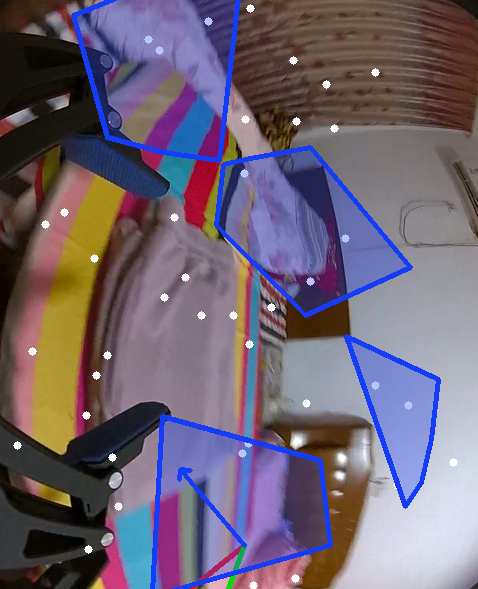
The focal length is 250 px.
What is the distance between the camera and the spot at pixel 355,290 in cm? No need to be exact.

It's 161 centimetres away.

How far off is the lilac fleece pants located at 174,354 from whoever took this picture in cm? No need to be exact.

Around 25 centimetres.

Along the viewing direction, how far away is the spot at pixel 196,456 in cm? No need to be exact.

Depth: 25 centimetres.

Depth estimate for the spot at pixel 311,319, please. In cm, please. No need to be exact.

165 centimetres.

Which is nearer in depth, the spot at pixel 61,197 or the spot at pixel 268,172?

The spot at pixel 61,197, by the look of it.

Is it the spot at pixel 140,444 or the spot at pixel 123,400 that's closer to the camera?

The spot at pixel 140,444.

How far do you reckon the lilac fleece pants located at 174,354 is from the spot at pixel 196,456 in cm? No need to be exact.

Just about 14 centimetres.

